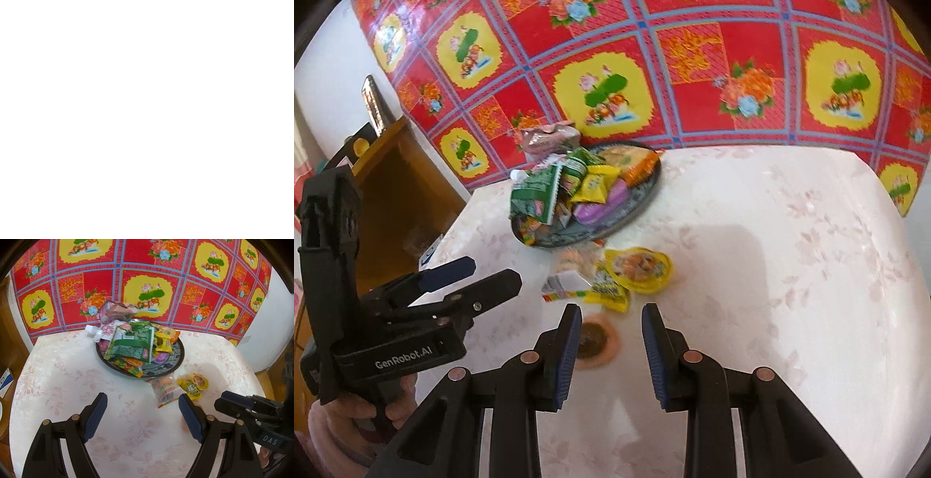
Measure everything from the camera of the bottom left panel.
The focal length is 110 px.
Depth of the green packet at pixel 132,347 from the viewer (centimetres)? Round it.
roughly 15 centimeters

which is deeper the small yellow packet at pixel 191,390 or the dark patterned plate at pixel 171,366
the dark patterned plate

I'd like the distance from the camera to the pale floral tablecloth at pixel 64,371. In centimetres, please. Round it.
roughly 16 centimeters

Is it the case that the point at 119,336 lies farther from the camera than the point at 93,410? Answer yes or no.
yes

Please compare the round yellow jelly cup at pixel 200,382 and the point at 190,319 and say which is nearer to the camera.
the round yellow jelly cup at pixel 200,382

